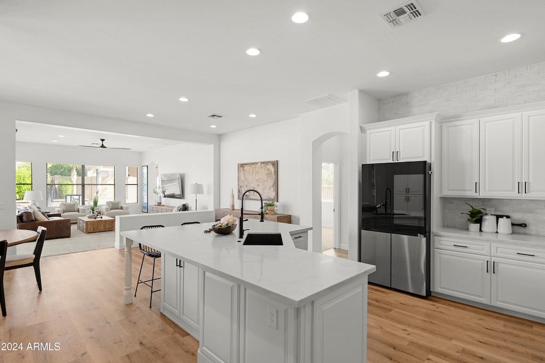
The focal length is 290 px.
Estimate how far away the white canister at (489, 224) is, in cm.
349.0
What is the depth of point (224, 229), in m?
3.062
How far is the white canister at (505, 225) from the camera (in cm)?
337.3
